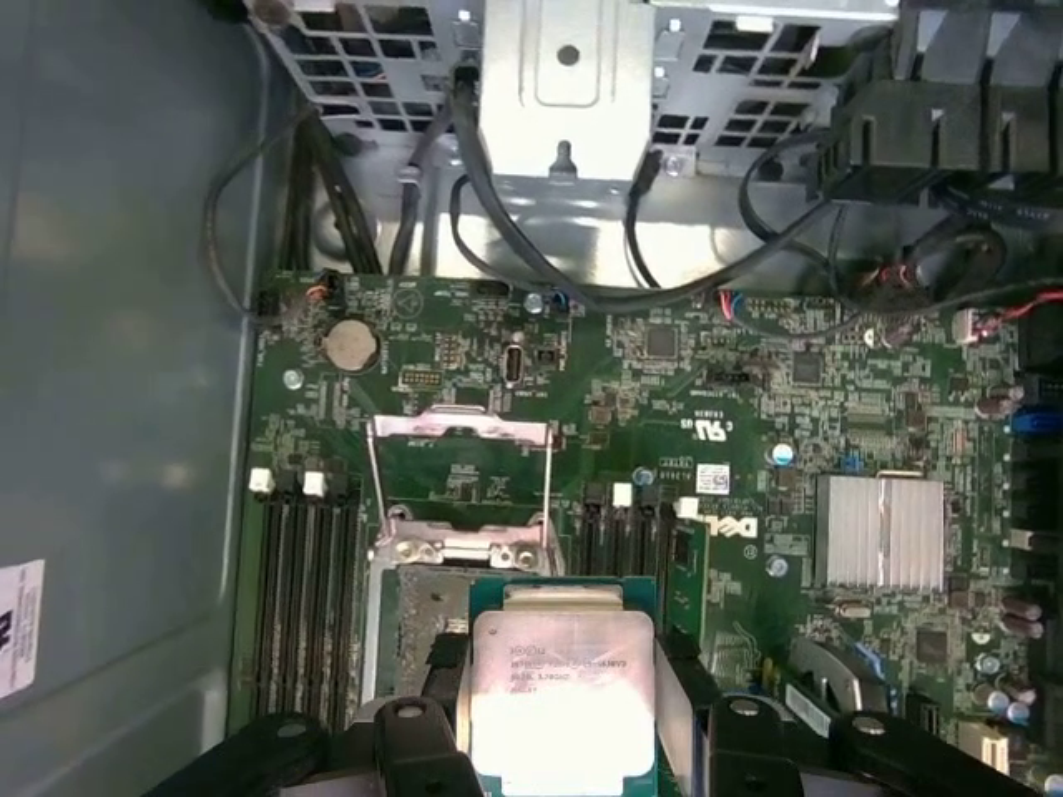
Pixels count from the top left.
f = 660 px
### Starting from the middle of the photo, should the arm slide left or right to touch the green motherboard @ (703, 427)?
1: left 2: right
2

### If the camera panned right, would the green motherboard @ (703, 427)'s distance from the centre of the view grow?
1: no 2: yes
1

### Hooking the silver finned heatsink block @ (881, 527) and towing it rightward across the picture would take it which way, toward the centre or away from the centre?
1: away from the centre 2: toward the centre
1

